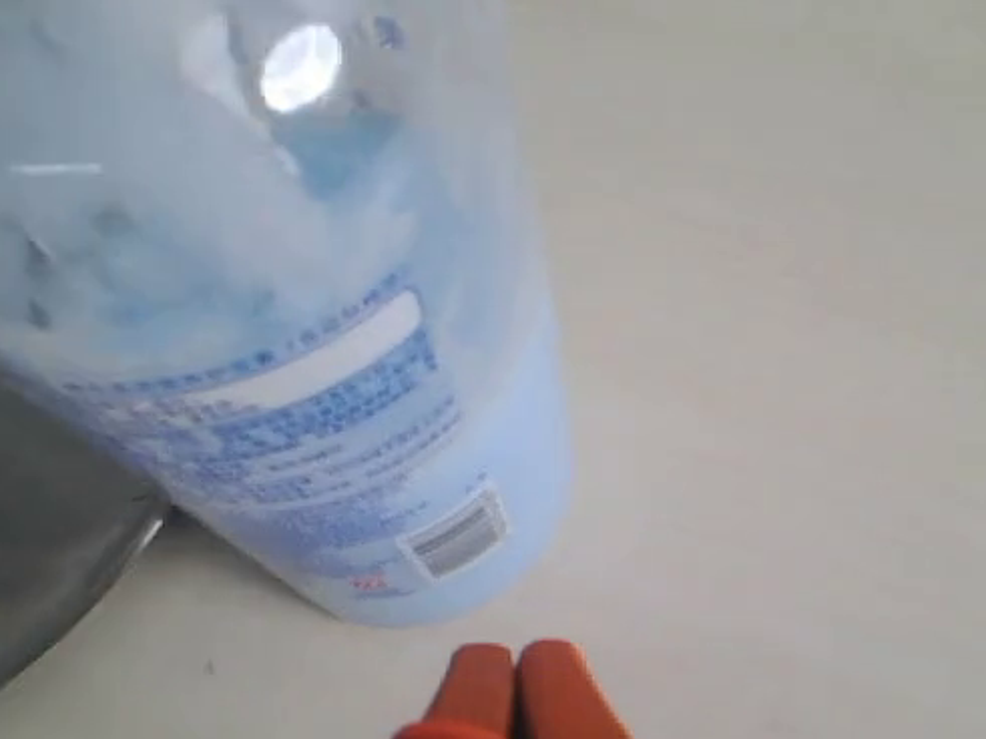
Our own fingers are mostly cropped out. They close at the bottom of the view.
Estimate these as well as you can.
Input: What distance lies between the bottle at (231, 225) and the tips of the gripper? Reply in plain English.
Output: Right now, the bottle at (231, 225) is 6.6 centimetres from the gripper tips.
